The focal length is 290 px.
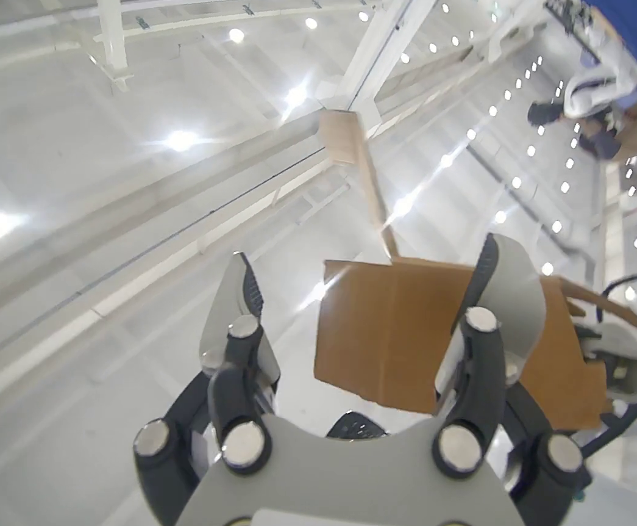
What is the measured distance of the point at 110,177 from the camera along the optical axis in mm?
3978

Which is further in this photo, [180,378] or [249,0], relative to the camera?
[249,0]

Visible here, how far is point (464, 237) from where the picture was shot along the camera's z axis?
196.56 inches

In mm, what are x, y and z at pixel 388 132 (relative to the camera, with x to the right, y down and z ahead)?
(1505, -2659, 5649)

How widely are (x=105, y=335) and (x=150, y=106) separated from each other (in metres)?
3.216

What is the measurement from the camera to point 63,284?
377.5 cm

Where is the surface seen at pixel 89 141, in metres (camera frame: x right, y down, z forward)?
(-2.973, -1.579, 3.864)

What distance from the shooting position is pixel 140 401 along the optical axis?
3.829 m

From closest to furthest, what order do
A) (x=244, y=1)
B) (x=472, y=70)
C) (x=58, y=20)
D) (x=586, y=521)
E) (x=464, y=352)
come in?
(x=464, y=352), (x=586, y=521), (x=58, y=20), (x=244, y=1), (x=472, y=70)

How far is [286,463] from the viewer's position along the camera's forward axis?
0.060 meters

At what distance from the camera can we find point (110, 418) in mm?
3722

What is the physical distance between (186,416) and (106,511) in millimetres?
5075

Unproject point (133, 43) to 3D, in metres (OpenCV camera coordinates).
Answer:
(-2.680, -3.154, 4.110)

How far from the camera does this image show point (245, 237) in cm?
464.4

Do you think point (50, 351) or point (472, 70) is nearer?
point (50, 351)

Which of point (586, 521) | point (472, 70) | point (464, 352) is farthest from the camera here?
point (472, 70)

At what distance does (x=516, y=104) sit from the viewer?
625.9 cm

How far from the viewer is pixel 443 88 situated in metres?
6.100

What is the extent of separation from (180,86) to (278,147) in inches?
70.68

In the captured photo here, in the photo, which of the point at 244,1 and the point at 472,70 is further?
the point at 472,70

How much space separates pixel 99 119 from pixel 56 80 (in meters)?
0.675

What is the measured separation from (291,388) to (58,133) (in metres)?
4.414

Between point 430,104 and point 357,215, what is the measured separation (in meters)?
3.507
